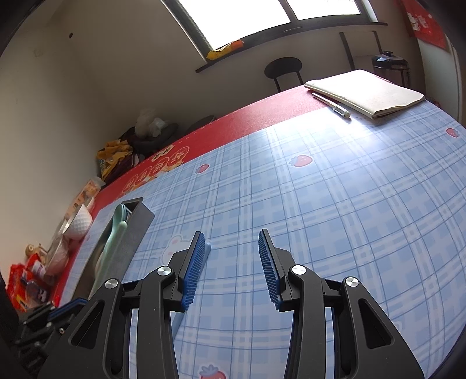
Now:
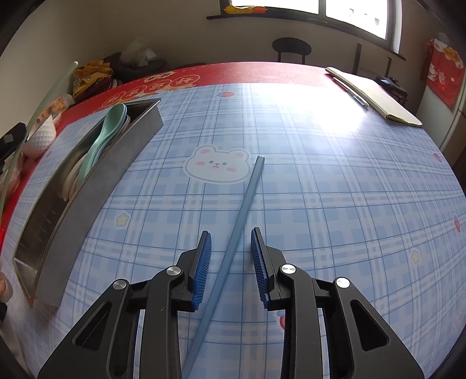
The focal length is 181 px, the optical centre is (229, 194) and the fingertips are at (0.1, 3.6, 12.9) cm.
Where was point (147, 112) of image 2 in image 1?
[135, 212]
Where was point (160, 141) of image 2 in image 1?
[151, 233]
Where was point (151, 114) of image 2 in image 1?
[139, 212]
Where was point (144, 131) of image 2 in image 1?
[137, 228]
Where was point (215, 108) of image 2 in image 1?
[190, 190]
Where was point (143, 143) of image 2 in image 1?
[139, 238]
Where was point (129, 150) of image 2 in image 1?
[129, 246]
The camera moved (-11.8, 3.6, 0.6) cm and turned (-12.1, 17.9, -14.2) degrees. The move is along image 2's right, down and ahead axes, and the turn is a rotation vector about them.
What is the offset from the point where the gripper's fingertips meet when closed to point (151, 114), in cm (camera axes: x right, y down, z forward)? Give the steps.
Same point in image 1: (139, 212)
Lens distortion: noticeable, but triangulation still works here
With the camera's turn undone = (139, 212) rotated by (12.1, -17.9, 14.2) degrees = (53, 136)
Shift in x = 53 - 151 = -98 px
Pixels from centre = 53 - 229 = -176 px
Depth = (focal length · move right - pixels from centre · move ahead) / shift = (181 · (-11.8) - (-176) · 0.6) / (-98) = (-2135.8 - (-105.6)) / (-98) = -2030.2 / (-98) = 20.7 cm
Right of the camera ≈ -10.4 cm
Down from the camera ≈ -10.5 cm
From the fingertips = (right, down, depth) - fingertips = (-10.4, -10.5, 20.7) - (0.1, 3.6, 12.9) = (-10.5, -14.1, 7.8) cm
Is that point where the fingertips would close? no
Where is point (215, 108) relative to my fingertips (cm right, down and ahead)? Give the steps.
Same point in image 1: (190, 190)
Lens distortion: small
With the camera's turn undone = (190, 190) rotated by (12.1, -17.9, 14.2) degrees = (130, 129)
Shift in x = 130 - 215 = -85 px
Pixels from centre = 130 - 229 = -99 px
Depth = (focal length · move right - pixels from centre · move ahead) / shift = (181 · (-11.8) - (-99) · 0.6) / (-85) = (-2135.8 - (-59.4)) / (-85) = -2076.4 / (-85) = 24.4 cm
Right of the camera ≈ -2.2 cm
Down from the camera ≈ -12.5 cm
From the fingertips = (right, down, depth) - fingertips = (-2.2, -12.5, 24.4) - (0.1, 3.6, 12.9) = (-2.3, -16.1, 11.5) cm
Is that point where the fingertips would close? no
